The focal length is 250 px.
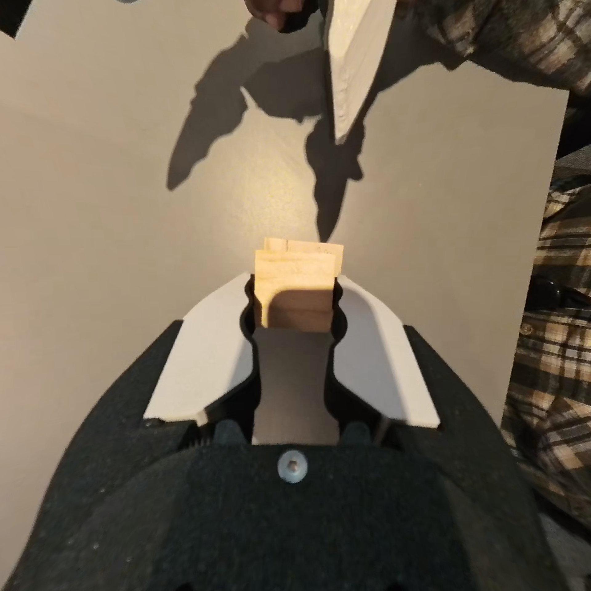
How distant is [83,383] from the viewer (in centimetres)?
22.2

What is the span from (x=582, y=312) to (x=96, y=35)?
0.45m

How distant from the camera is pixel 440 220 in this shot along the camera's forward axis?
20.2 cm

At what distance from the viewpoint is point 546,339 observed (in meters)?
0.24

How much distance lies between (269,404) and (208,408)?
17.6cm

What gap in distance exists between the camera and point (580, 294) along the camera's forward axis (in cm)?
21.1

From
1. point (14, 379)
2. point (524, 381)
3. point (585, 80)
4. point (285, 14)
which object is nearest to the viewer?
point (285, 14)

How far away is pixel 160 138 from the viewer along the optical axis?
0.20m

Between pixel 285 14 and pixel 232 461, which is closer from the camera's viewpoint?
pixel 232 461

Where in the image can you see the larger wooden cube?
(303,247)

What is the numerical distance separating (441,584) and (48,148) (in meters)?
0.31

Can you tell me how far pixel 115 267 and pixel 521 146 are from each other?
34.2cm

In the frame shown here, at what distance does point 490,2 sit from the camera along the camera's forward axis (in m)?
0.16

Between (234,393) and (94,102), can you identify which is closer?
(234,393)

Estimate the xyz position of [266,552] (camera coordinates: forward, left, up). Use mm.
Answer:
(39, 5, -41)

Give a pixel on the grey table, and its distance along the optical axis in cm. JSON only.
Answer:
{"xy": [96, 191], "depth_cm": 20.0}

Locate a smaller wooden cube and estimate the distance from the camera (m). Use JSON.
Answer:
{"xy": [294, 271], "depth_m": 0.119}

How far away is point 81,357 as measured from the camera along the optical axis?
0.22m

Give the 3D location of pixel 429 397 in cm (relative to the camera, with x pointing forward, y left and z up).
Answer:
(6.8, -3.7, -2.8)

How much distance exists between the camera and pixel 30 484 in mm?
235
